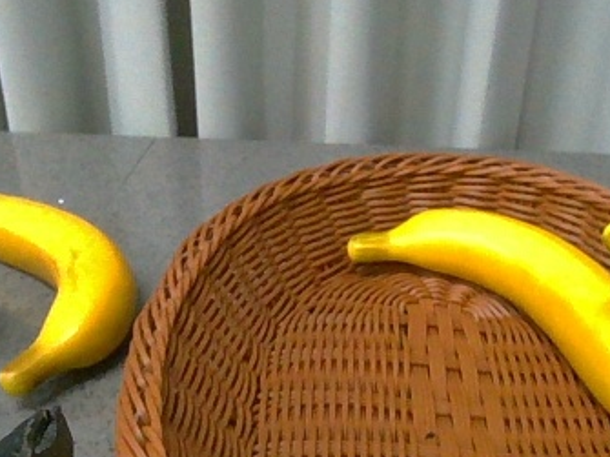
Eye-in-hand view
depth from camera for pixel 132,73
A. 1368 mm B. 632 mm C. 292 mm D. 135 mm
B
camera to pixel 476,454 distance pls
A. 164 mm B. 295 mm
B
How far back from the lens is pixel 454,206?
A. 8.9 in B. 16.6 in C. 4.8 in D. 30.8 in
B
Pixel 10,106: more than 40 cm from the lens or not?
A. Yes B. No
A
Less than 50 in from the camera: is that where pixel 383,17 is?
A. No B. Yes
B
